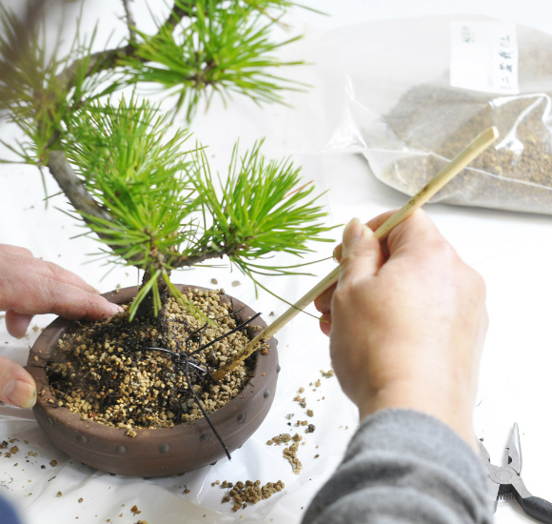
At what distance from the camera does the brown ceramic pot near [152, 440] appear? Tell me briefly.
Roughly 535 mm from the viewpoint.

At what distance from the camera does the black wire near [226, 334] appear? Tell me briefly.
Roughly 571 mm from the viewpoint.

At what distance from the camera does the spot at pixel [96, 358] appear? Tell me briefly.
Roughly 571 mm from the viewpoint.

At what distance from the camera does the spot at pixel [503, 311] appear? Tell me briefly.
Roughly 731 mm from the viewpoint.

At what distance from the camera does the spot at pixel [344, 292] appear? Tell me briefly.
Roughly 483 mm from the viewpoint.

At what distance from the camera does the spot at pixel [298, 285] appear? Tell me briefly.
Roughly 742 mm from the viewpoint.

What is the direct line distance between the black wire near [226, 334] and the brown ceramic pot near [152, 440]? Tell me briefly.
It comes to 76 mm.

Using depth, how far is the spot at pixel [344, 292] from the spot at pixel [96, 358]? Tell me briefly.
Straight line: 170 mm.

